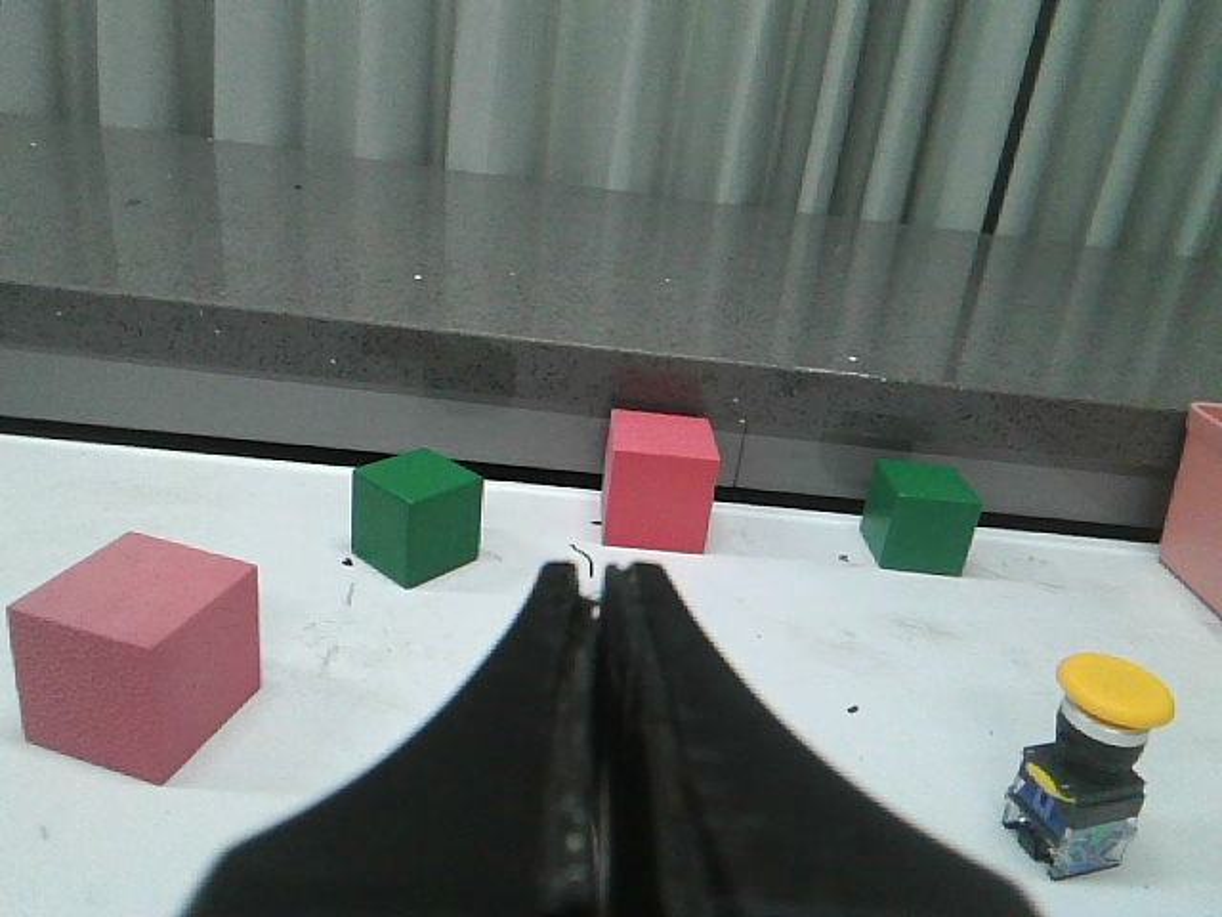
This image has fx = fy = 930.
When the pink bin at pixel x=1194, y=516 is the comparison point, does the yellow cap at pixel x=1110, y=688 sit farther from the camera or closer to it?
closer
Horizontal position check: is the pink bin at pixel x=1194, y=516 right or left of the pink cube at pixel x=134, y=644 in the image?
right
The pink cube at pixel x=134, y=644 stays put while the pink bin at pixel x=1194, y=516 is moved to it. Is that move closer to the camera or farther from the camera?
closer
